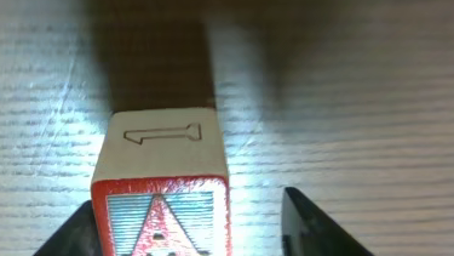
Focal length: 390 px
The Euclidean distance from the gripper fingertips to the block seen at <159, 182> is 0.7 in.
